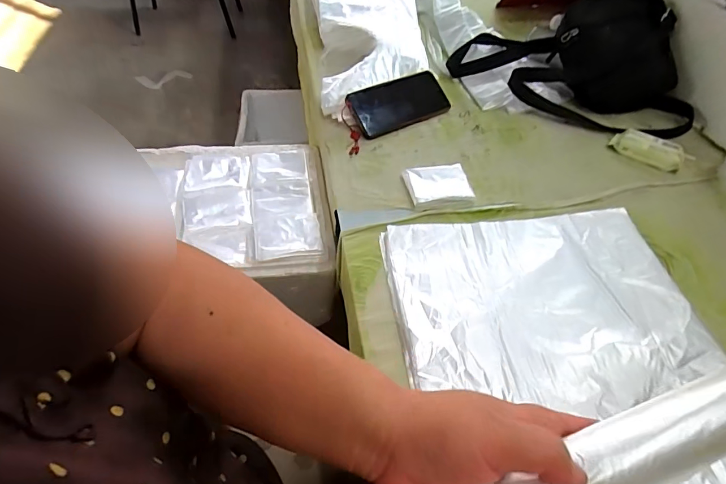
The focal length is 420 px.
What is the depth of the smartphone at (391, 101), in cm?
67.2
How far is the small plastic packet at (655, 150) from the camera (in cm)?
61.4
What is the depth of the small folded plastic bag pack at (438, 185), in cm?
56.0
